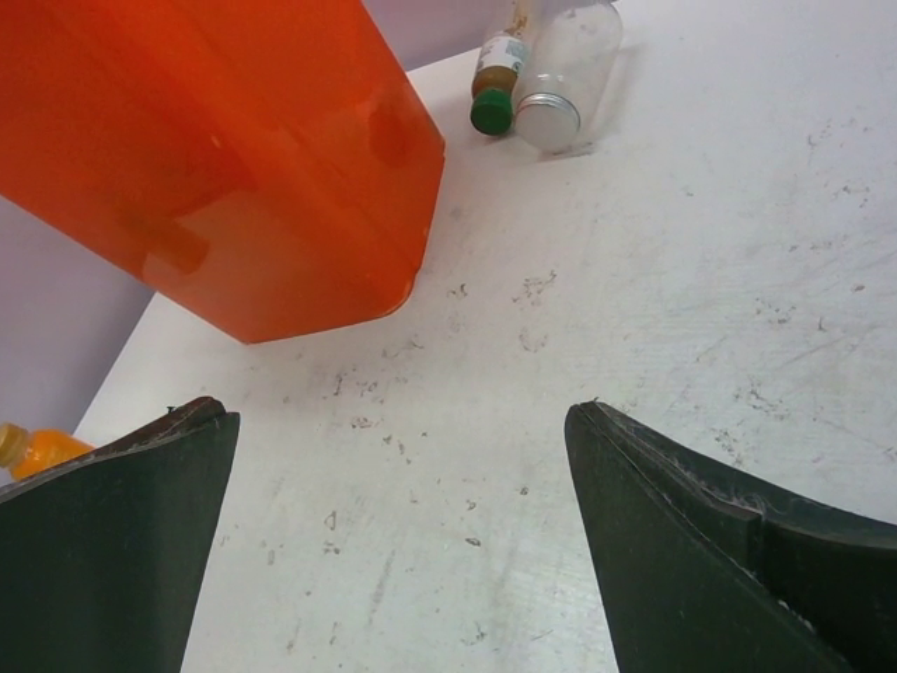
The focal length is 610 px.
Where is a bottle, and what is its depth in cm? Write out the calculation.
Location: (569, 69)
Endpoints: (530, 61), (606, 85)
Apparent span = √((606 − 530)² + (85 − 61)²) = 80 px
Real span ≈ 6.8 cm
Distance = focal length × real span / apparent span = 610 × 6.8 / 80 = 51.9 cm
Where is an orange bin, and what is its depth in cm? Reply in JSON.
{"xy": [202, 129], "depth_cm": 38.1}
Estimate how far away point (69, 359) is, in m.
0.790
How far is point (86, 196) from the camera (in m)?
0.454
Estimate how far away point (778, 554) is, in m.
0.066
